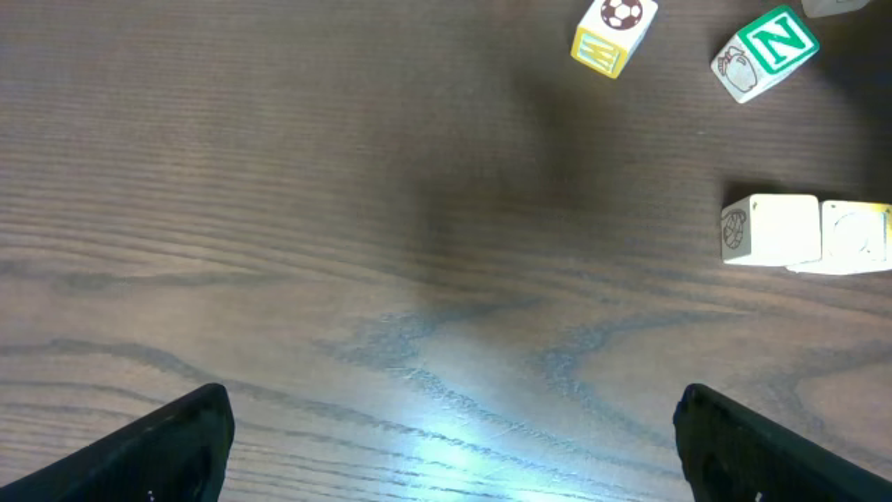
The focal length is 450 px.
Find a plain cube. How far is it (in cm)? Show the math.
Pixel: (770, 222)
Endpoints: (770, 194), (770, 265)
Size in pixels = 265 - 194 = 71 px
Real size ≈ 3.3 cm
Depth = focal length × real size / size in pixels = 450 × 3.3 / 71 = 20.9 cm
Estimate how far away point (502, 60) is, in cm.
26.7
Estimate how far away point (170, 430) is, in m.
0.08
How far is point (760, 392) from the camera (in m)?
0.23
